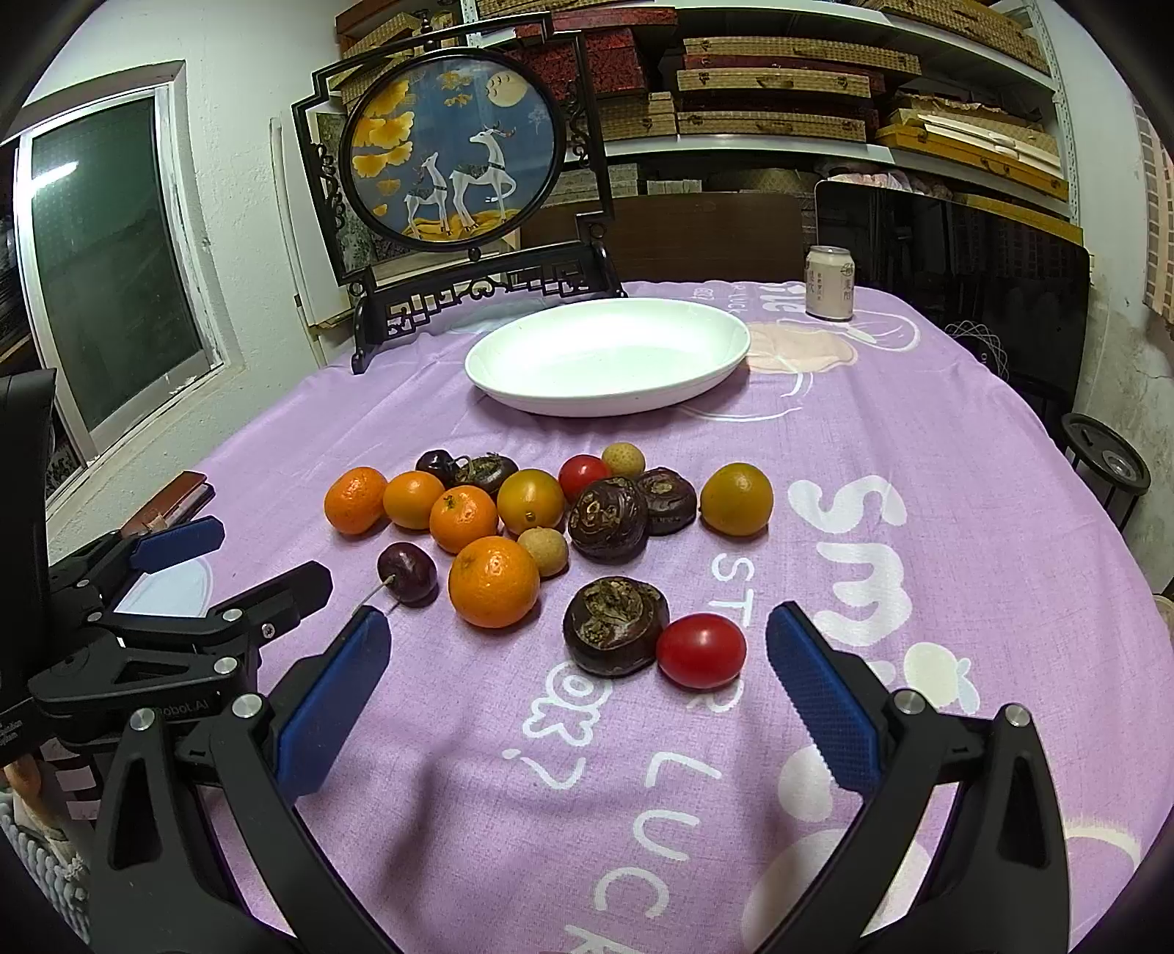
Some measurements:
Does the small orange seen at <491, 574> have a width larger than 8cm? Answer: No.
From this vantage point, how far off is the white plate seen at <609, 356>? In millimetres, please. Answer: Its depth is about 427mm.
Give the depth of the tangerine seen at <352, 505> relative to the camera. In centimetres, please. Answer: It's about 24.6cm away.
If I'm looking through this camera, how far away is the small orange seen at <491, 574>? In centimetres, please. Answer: 18.0cm.
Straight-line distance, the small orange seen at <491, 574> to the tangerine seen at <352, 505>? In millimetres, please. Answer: Approximately 122mm.
